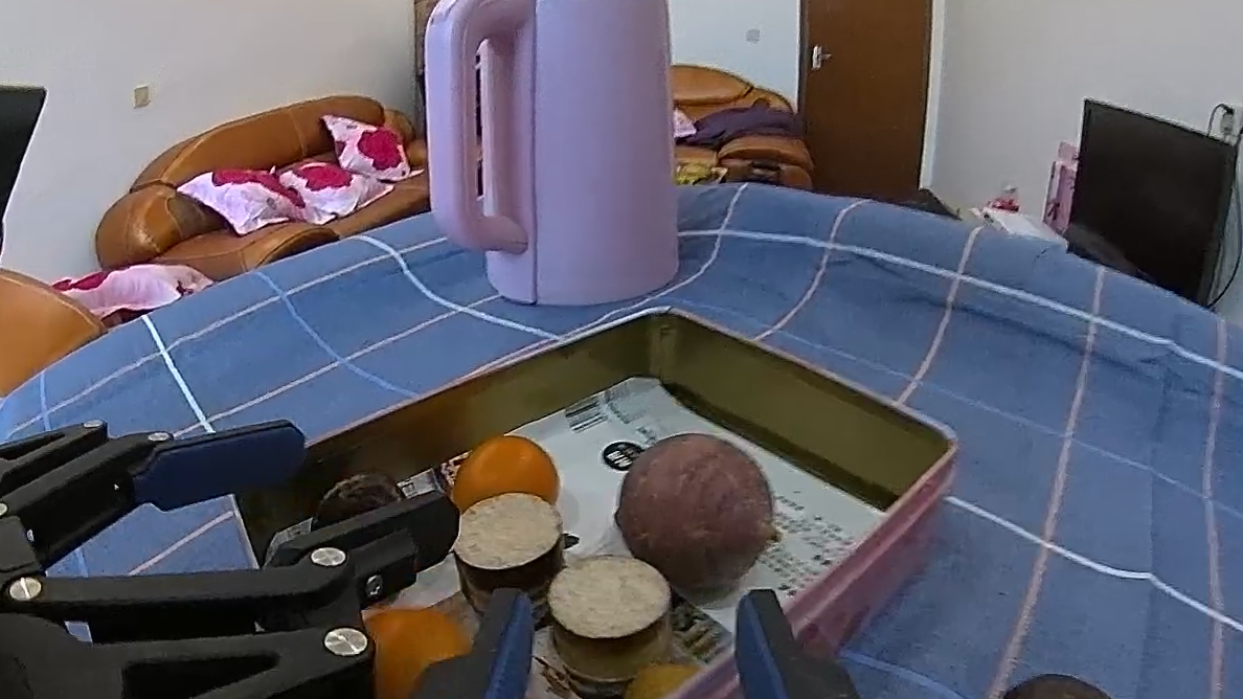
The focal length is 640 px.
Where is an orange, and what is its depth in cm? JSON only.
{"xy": [507, 463], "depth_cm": 21.4}
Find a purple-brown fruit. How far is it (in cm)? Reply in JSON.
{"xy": [694, 515], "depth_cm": 17.7}
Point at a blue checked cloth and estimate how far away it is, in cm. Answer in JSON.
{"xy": [1171, 520], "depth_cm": 21.4}
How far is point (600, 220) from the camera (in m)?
0.39
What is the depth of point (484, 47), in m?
0.32
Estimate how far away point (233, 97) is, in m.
2.36
